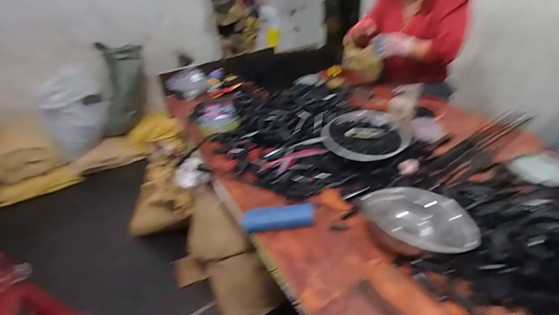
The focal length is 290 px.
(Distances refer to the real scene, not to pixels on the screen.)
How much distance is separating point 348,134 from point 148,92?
6.777ft

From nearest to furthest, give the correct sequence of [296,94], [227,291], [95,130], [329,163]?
[329,163]
[296,94]
[227,291]
[95,130]

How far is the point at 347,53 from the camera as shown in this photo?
7.963 ft

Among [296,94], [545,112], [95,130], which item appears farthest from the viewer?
[95,130]

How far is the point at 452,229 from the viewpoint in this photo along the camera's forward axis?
55.0cm

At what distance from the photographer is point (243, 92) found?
1.339 metres

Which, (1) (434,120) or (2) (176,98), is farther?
(2) (176,98)

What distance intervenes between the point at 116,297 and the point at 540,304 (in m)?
1.473

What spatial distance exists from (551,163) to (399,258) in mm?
559

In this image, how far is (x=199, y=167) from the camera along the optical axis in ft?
3.056

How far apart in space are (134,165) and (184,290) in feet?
4.208

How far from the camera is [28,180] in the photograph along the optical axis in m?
1.929

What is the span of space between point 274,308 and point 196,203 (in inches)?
20.96

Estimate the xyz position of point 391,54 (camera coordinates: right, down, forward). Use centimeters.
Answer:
(48.1, -44.3, 125.0)

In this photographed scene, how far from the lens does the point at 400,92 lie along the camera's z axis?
0.884 meters

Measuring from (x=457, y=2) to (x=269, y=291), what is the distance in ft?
4.575

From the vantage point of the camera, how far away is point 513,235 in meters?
0.568

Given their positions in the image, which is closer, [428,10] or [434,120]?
[434,120]

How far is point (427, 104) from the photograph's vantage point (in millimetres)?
1210

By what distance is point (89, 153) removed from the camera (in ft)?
6.801

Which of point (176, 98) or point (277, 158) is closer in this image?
point (277, 158)

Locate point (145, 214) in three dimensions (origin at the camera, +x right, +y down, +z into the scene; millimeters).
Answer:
(-673, 285, 1459)

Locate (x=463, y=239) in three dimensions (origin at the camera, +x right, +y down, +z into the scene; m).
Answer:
(0.343, 0.153, 0.542)
